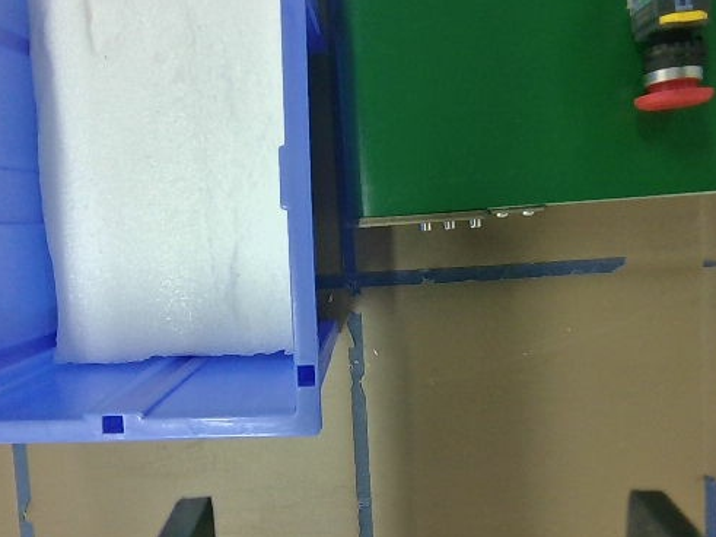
the red-capped button depth: 35.5 cm
more distant: point (462, 302) or point (594, 123): Point (462, 302)
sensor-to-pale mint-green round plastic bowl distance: Can't see any pale mint-green round plastic bowl
distance camera to point (223, 320): 43.4 cm
